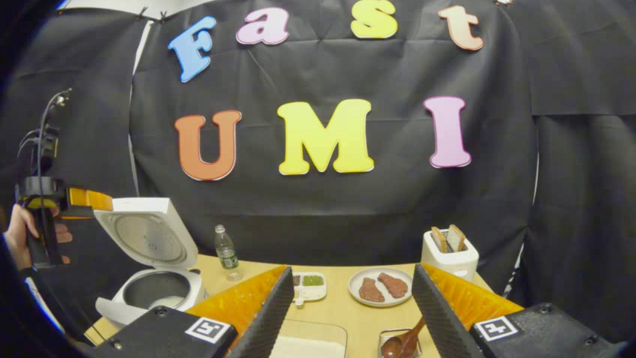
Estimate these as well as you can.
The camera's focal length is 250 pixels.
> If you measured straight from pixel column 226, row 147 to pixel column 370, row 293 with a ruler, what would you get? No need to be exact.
31 inches
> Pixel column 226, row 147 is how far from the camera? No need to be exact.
36 inches
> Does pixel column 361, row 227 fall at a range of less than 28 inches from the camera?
nope
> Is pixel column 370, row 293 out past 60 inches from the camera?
nope
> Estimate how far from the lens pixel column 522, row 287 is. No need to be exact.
30 inches
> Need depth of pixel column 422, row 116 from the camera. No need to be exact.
33 inches
